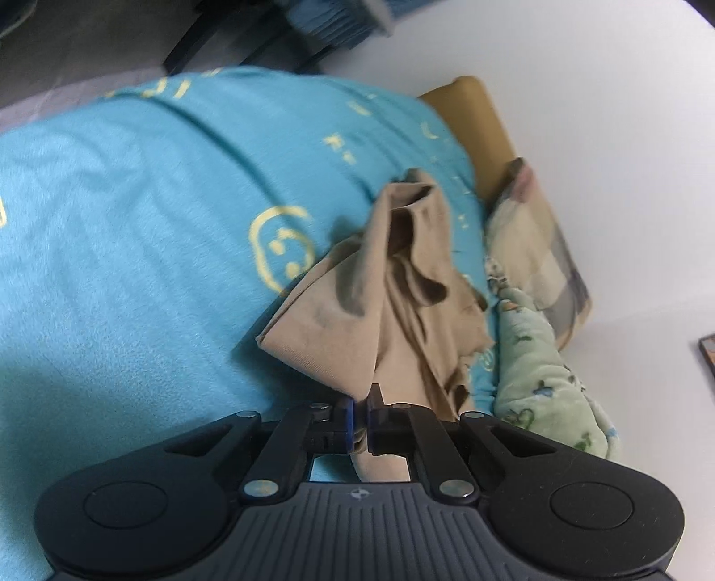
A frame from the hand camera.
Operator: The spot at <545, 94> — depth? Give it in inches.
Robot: Around 32.7 in
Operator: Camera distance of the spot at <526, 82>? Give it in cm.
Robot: Around 83.5 cm
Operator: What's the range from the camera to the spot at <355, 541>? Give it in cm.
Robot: Around 4.5 cm
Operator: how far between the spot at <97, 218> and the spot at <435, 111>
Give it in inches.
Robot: Around 40.5 in
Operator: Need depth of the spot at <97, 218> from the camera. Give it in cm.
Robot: Around 11.9 cm
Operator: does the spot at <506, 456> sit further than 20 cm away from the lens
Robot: No
